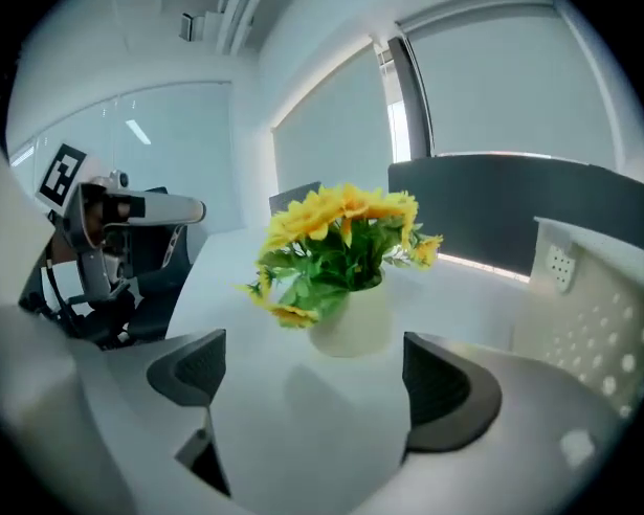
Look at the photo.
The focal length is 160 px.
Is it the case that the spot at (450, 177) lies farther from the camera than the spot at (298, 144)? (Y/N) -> N
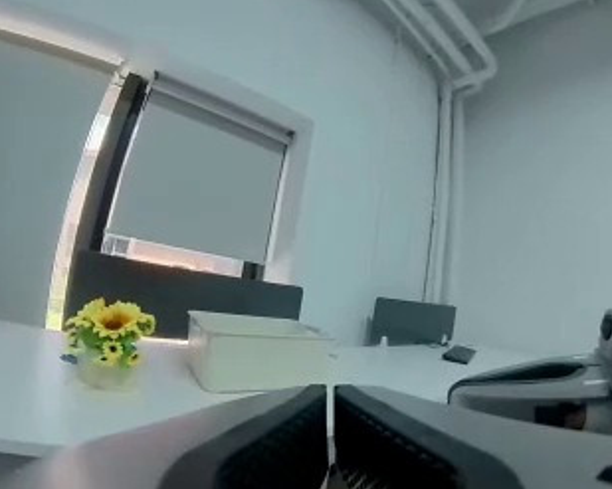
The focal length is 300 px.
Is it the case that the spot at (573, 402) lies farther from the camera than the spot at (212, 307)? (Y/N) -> N
